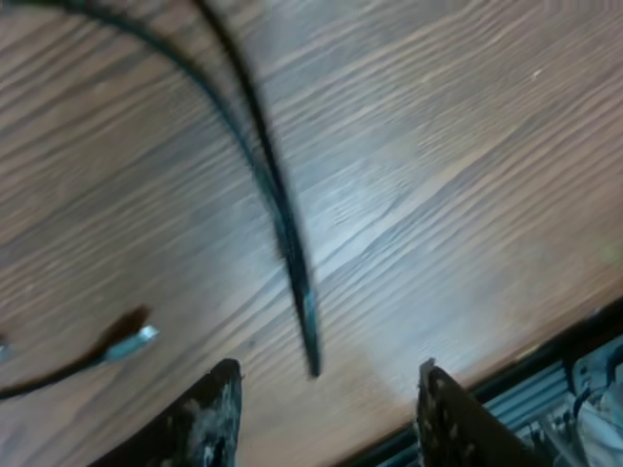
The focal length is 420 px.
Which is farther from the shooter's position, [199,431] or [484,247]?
[484,247]

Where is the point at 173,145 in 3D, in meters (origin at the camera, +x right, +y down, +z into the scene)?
(-0.060, -0.038, 0.187)

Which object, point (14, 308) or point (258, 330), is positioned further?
point (258, 330)

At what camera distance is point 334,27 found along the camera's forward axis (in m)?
0.176

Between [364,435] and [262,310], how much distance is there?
0.553ft

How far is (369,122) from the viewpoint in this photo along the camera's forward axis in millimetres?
201

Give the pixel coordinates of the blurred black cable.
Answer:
(270, 195)

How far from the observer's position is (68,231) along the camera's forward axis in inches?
7.73

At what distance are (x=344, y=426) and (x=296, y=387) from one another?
6.9 cm

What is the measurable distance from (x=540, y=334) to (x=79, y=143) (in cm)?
34.0

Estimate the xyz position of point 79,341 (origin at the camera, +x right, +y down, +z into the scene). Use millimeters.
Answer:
(-122, 57, 229)

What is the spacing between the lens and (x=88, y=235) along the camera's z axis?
20.0cm

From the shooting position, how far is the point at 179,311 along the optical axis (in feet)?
0.768

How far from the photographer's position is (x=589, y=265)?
0.298 m

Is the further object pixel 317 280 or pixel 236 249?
pixel 317 280

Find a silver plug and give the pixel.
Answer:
(126, 344)

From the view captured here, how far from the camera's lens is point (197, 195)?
0.201m

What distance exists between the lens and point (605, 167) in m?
0.252

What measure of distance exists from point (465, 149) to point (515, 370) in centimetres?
21.5
